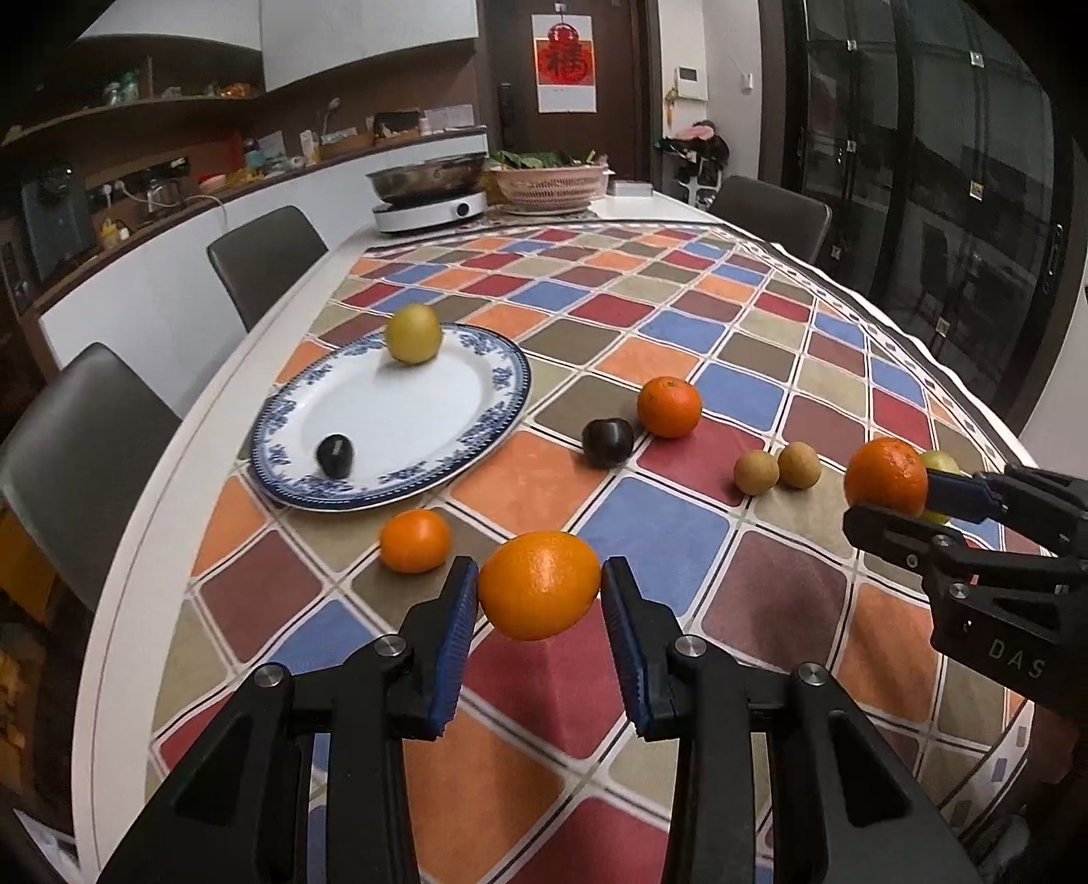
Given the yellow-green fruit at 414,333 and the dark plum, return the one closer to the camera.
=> the dark plum
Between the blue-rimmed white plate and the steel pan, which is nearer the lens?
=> the blue-rimmed white plate
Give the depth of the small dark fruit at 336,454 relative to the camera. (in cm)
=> 23.0 cm
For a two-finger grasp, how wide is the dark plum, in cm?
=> 3.0 cm
